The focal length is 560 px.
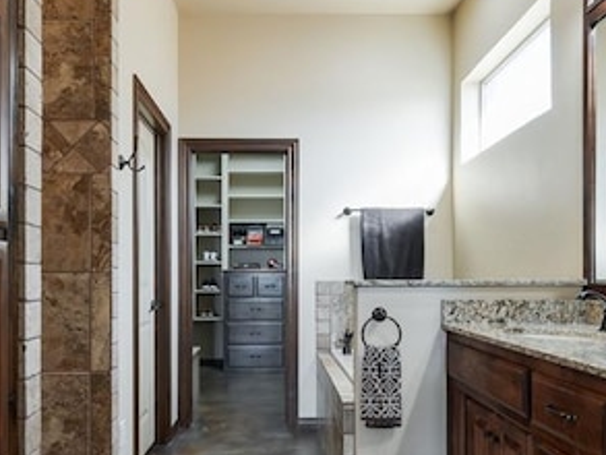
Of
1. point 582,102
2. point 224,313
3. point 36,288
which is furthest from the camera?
point 224,313

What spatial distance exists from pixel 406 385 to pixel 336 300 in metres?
1.72

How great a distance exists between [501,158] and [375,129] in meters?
1.14

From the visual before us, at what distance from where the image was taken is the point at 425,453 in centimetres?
242

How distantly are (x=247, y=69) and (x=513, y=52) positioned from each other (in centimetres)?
186

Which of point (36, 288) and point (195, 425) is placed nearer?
point (36, 288)

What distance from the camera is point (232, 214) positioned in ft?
23.5

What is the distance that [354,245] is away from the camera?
4.22m

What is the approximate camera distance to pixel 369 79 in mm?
4361

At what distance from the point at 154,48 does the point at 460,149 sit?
7.17 feet

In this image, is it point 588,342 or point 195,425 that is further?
point 195,425

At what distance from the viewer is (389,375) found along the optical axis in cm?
238

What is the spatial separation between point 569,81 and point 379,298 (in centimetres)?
134

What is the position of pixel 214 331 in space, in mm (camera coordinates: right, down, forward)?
(-1164, 1375, 7157)

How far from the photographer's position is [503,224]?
3.40m

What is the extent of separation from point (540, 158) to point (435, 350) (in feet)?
3.91

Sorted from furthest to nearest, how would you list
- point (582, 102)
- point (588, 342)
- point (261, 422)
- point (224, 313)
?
1. point (224, 313)
2. point (261, 422)
3. point (582, 102)
4. point (588, 342)

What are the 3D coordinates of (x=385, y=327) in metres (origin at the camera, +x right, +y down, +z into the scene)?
(0.35, 0.44, 2.44)

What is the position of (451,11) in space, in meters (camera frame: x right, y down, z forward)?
(1.07, -1.55, 4.32)

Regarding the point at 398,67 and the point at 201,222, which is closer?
the point at 398,67

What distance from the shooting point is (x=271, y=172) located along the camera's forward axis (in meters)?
7.17

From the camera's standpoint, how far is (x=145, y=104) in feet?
10.4

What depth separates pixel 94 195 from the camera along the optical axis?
2.30m
